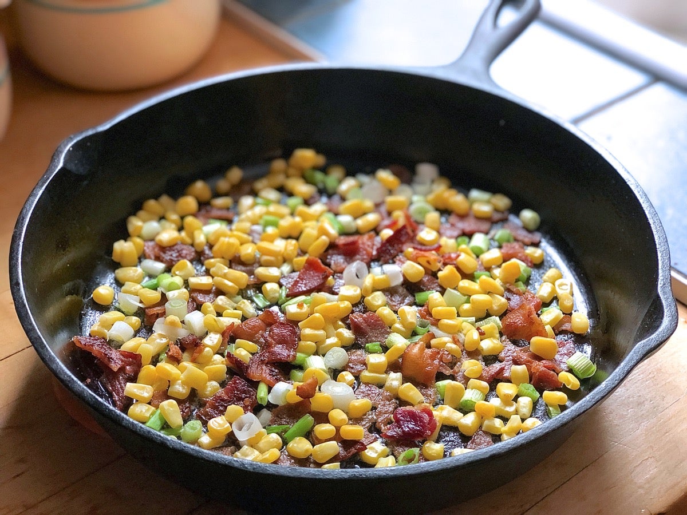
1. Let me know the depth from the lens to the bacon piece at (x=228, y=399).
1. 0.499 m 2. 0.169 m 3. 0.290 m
1
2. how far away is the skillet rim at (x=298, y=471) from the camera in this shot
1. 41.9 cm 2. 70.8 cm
1
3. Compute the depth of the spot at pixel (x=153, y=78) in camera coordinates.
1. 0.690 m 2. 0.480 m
1
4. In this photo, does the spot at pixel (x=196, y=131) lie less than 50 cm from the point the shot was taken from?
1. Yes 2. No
2
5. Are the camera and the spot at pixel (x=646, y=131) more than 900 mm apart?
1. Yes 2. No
2
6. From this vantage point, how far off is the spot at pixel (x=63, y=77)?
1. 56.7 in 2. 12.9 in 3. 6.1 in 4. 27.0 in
4
